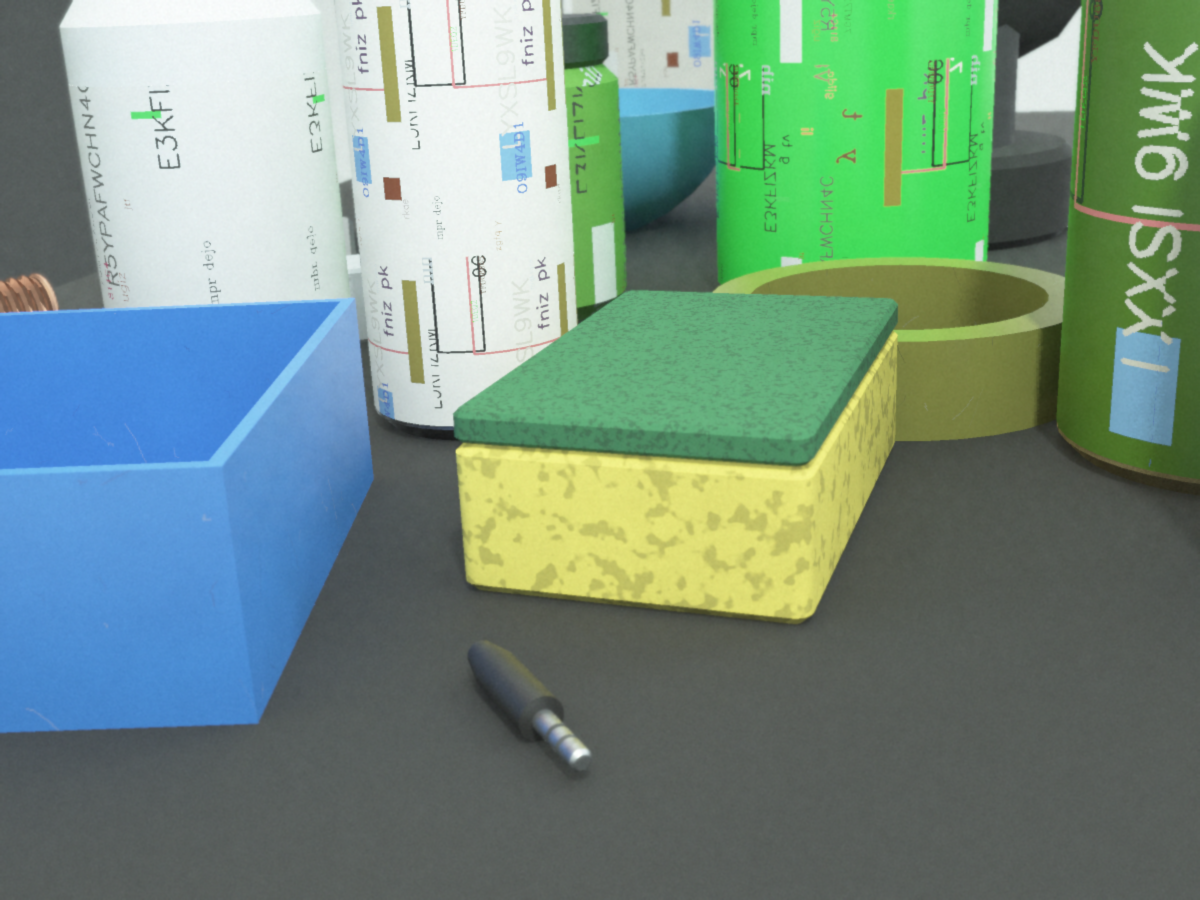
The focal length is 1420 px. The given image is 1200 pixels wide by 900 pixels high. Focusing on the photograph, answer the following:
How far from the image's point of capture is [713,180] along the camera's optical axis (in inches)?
29.23

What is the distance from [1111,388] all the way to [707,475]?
0.107m

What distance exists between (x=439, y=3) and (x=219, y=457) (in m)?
0.143

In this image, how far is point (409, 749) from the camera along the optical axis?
21.0 cm

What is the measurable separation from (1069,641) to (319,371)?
0.144m

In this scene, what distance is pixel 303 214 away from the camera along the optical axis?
0.371 metres

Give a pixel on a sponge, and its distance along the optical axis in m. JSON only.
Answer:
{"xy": [682, 453], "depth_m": 0.238}

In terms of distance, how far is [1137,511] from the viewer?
0.932 ft

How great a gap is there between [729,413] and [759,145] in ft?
0.702

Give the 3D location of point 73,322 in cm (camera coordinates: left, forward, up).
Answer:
(11.5, 31.0, 2.8)

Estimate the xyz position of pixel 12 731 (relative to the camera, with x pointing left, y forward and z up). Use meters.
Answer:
(0.091, 0.220, -0.044)

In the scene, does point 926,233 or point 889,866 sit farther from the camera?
point 926,233

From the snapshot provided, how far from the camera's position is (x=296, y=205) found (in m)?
0.369

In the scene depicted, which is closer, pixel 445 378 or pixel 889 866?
pixel 889 866

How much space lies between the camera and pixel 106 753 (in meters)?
0.212

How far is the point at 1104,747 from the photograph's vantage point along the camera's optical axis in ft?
0.660

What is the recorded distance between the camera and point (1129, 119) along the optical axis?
0.278 metres

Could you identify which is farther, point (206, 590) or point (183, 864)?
point (206, 590)
